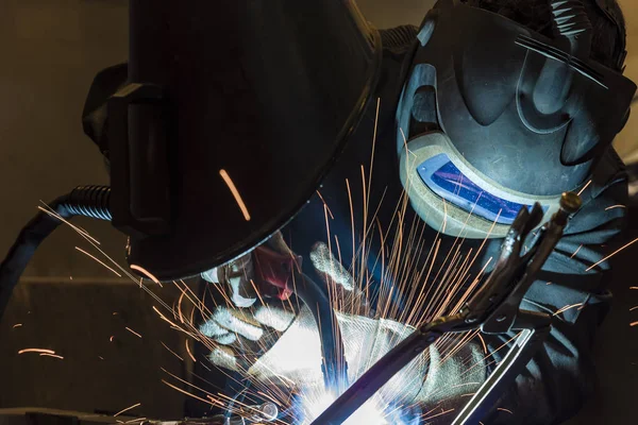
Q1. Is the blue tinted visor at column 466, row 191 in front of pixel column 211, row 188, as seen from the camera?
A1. No

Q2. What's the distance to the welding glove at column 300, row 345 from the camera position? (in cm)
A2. About 94.2 centimetres.

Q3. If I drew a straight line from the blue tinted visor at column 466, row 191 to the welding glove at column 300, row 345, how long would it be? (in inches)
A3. Looks like 9.3 inches.

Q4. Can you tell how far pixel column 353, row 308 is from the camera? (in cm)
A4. Approximately 96.5 centimetres.

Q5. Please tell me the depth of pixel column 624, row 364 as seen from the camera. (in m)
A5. Depth: 1.031 metres.

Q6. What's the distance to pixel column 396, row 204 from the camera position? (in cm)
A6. Its depth is about 98.3 centimetres.

